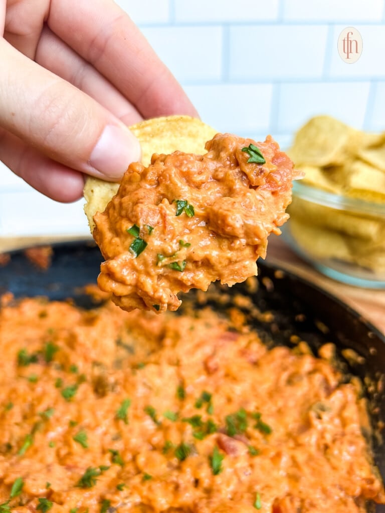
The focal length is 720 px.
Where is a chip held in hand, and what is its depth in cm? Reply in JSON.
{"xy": [192, 216], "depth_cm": 18.8}
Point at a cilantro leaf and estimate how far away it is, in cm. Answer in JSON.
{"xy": [216, 461], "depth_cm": 22.5}
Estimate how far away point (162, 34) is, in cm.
31.8
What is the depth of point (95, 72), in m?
0.26
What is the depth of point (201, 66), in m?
0.33
